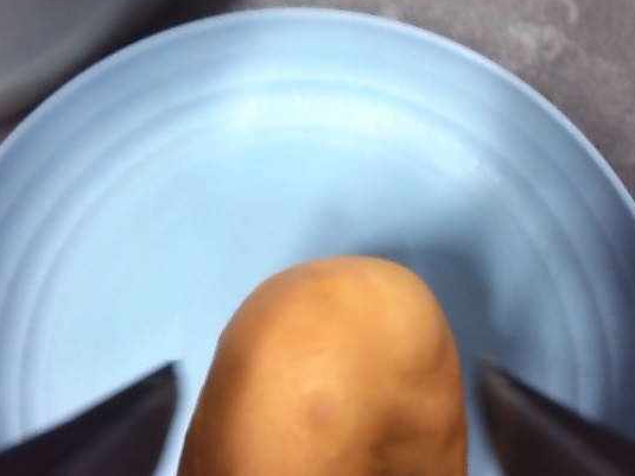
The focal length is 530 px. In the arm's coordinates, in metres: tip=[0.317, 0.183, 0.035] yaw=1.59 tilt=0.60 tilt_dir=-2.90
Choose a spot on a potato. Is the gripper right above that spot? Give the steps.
Potato: pixel (326, 404)
Where the gripper would land: (329, 374)
Offset right in the image: about 0.005 m
Offset up in the image: about -0.006 m
Image right, in the arm's axes = (cos(yaw), sin(yaw)) = (cos(1.59), sin(1.59)) = (-0.019, 1.000)
Image up, in the arm's axes = (-sin(yaw), cos(yaw)) = (-1.000, -0.019)
Move = offset right * image right + offset up * image up = 0.005 * (-0.019, 1.000) + (-0.006) * (-1.000, -0.019) = (0.006, 0.005) m
Target = tip + move = (0.317, 0.183) + (0.006, 0.005) = (0.323, 0.188) m
Length of the move = sqrt(0.006^2 + 0.005^2) = 0.008 m
Lined up (within 0.02 m)? 0.008 < 0.02, so yes
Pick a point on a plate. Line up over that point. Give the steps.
Plate: pixel (179, 166)
Where the gripper would land: (329, 374)
Offset right in the image: about -0.050 m
Offset up in the image: about 0.064 m
Image right, in the arm's axes = (cos(yaw), sin(yaw)) = (cos(1.59), sin(1.59)) = (-0.019, 1.000)
Image up, in the arm's axes = (-sin(yaw), cos(yaw)) = (-1.000, -0.019)
Move = offset right * image right + offset up * image up = -0.050 * (-0.019, 1.000) + 0.064 * (-1.000, -0.019) = (-0.063, -0.051) m
Target = tip + move = (0.317, 0.183) + (-0.063, -0.051) = (0.254, 0.132) m
Length of the move = sqrt((-0.063)^2 + (-0.051)^2) = 0.081 m
Already lined up (within 0.02 m)? 0.081 >= 0.02, so no
